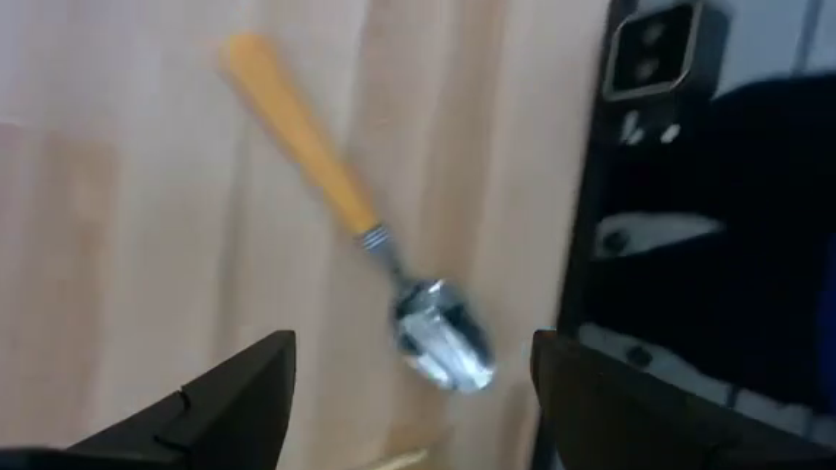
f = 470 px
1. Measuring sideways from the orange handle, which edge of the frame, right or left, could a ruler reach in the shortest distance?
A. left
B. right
A
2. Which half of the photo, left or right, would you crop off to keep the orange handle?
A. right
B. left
A
